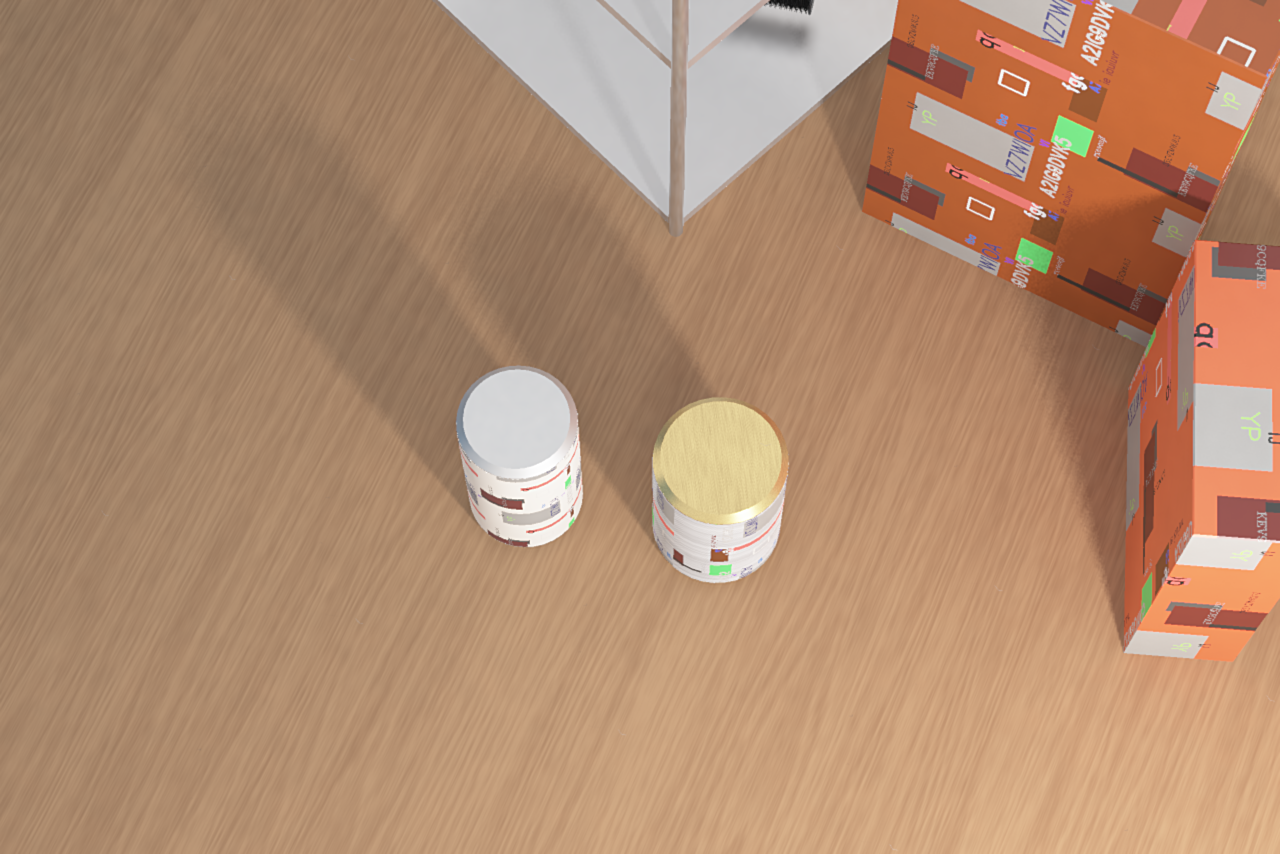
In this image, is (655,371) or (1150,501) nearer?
(1150,501)

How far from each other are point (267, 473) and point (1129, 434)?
50.6cm

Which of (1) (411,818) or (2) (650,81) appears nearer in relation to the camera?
(1) (411,818)

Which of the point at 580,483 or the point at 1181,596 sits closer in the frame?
the point at 1181,596

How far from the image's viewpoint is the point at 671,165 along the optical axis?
150.9 cm

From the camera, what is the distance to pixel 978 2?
133.0 centimetres

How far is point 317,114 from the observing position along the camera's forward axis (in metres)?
1.625

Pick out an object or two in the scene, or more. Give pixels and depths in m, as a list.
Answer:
- box [1206, 460]: 1.321 m

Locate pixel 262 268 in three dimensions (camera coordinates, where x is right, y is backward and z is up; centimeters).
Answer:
(-22.8, -158.7, 9.6)

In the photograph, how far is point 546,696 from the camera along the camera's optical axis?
148.9 cm

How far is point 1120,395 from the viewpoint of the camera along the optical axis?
1555 mm

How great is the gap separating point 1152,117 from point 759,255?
317mm

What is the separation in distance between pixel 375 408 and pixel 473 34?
25.5cm

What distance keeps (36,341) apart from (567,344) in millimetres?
318

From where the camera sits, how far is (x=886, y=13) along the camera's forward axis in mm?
1641

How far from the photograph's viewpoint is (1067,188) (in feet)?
4.752

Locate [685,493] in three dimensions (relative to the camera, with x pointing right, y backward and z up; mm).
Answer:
(25, -1416, -36)

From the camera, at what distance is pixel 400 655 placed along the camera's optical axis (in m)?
1.498
